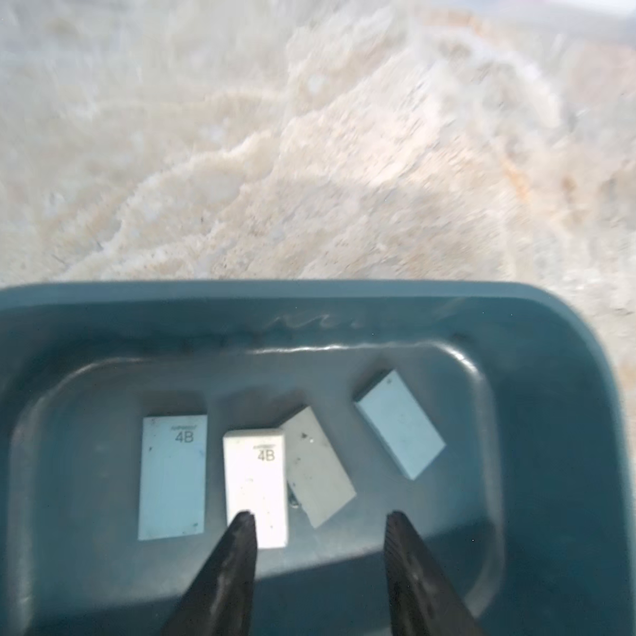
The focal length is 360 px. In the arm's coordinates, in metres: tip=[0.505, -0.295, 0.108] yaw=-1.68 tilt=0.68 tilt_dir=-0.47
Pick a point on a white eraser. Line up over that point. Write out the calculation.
White eraser: pixel (256, 484)
Spot straight below the gripper: (287, 475)
Offset right in the image ≈ -0.012 m
Offset up in the image ≈ -0.002 m
Image right, in the arm's axes = (cos(yaw), sin(yaw)) = (cos(-1.68), sin(-1.68)) = (-0.109, -0.994)
Image up, in the arm's axes = (-sin(yaw), cos(yaw)) = (0.994, -0.109)
Move = offset right × image right + offset up × image up = -0.012 × (-0.109, -0.994) + (-0.002) × (0.994, -0.109) = (-0.001, 0.012) m
Goal = tip + move = (0.505, -0.295) + (-0.001, 0.012) = (0.504, -0.283) m
Length of the move = √((-0.001)² + 0.012²) = 0.012 m
Lined up already (within 0.02 m)? 0.012 < 0.02, so yes
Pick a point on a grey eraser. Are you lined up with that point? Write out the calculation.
Grey eraser: pixel (317, 468)
Spot straight below the gripper: (287, 475)
Offset right in the image ≈ 0.015 m
Offset up in the image ≈ 0.001 m
Image right, in the arm's axes = (cos(yaw), sin(yaw)) = (cos(-1.68), sin(-1.68)) = (-0.109, -0.994)
Image up, in the arm's axes = (-sin(yaw), cos(yaw)) = (0.994, -0.109)
Move = offset right × image right + offset up × image up = 0.015 × (-0.109, -0.994) + 0.001 × (0.994, -0.109) = (-0.001, -0.015) m
Goal = tip + move = (0.505, -0.295) + (-0.001, -0.015) = (0.504, -0.310) m
Length of the move = √((-0.001)² + (-0.015)²) = 0.015 m
Lined up (within 0.02 m)? 0.015 < 0.02, so yes
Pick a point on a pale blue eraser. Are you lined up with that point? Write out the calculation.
Pale blue eraser: pixel (174, 478)
Spot straight below the gripper: (287, 475)
Offset right in the image ≈ -0.044 m
Offset up in the image ≈ 0.000 m
Image right, in the arm's axes = (cos(yaw), sin(yaw)) = (cos(-1.68), sin(-1.68)) = (-0.109, -0.994)
Image up, in the arm's axes = (-sin(yaw), cos(yaw)) = (0.994, -0.109)
Move = offset right × image right + offset up × image up = -0.044 × (-0.109, -0.994) + 0.000 × (0.994, -0.109) = (0.005, 0.044) m
Goal = tip + move = (0.505, -0.295) + (0.005, 0.044) = (0.510, -0.251) m
Length of the move = √(0.005² + 0.044²) = 0.044 m
Lined up (within 0.02 m)? 0.044 ≥ 0.02, so no
